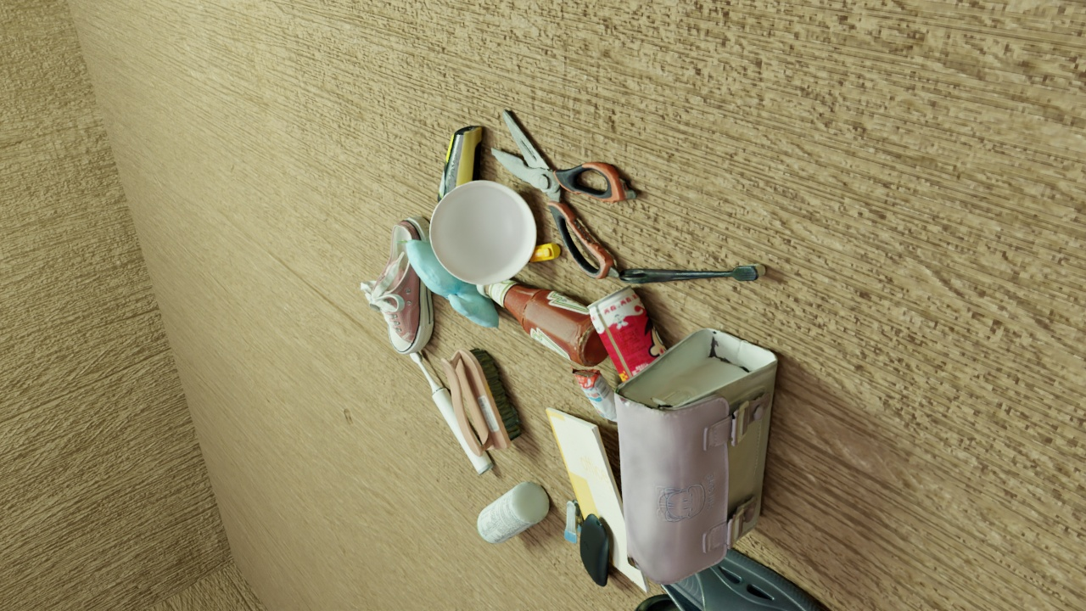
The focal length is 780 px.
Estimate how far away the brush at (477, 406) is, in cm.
105.5
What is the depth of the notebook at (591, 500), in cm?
93.9
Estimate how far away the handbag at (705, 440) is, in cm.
70.4
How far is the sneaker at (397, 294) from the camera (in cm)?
111.2
